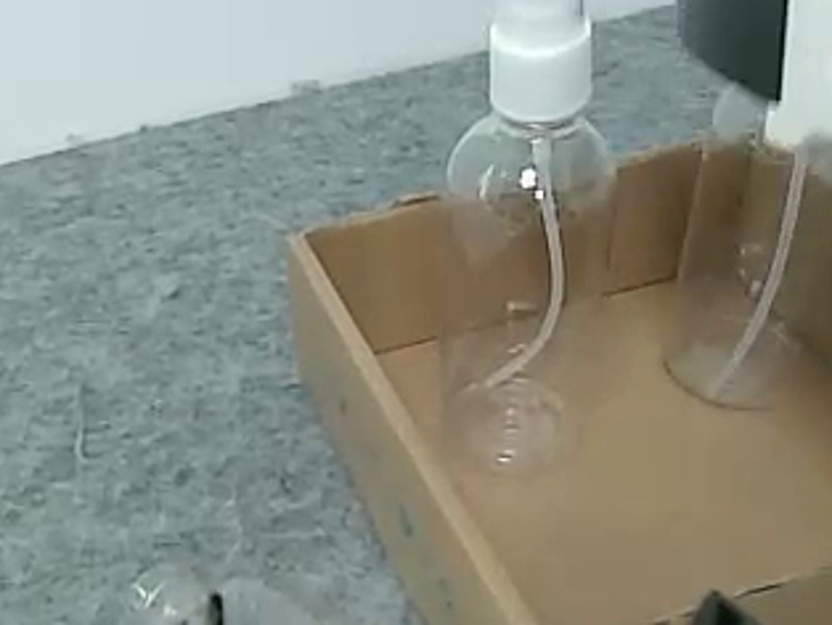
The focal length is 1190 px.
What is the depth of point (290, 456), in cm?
30.1
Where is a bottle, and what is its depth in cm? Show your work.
Pixel: (525, 234)
Opposite edges: (450, 188), (611, 198)
Apparent span = √((611 - 450)² + (198 - 188)²) = 161 px
Real span ≈ 3.6 cm
Depth = focal length · real span / apparent span = 1190 · 3.6 / 161 = 26.6 cm
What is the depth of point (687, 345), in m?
0.33
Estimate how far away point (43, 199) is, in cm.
39.2
